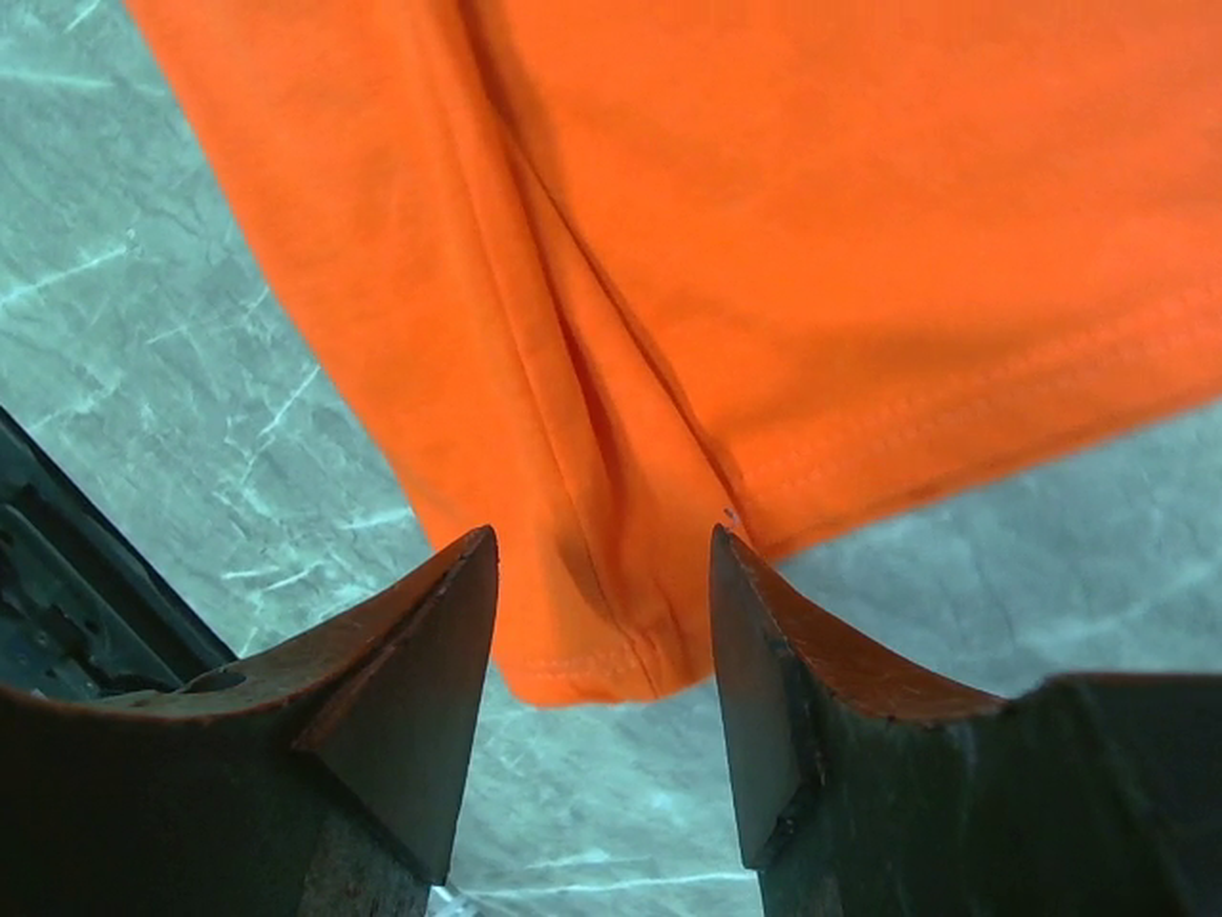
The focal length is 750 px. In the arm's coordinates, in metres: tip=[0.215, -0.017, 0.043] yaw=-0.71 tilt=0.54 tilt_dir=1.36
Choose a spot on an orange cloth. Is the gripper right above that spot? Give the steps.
Orange cloth: at (638, 268)
Where the gripper would land: (635, 492)
Gap right in the picture: about -0.001 m
Gap up in the picture: about 0.049 m
Picture right, in the arm's axes = (cos(yaw), sin(yaw)) = (cos(-0.71), sin(-0.71)) = (0.758, -0.652)
Picture up, in the arm's axes = (-sin(yaw), cos(yaw)) = (0.652, 0.758)
Move = gap right * picture right + gap up * picture up = -0.001 * (0.758, -0.652) + 0.049 * (0.652, 0.758) = (0.031, 0.038) m
New position = tip + move = (0.215, -0.017) + (0.031, 0.038) = (0.246, 0.021) m
Distance to move = sqrt(0.031^2 + 0.038^2) = 0.049 m
Lined up (within 0.02 m)? 0.049 >= 0.02, so no
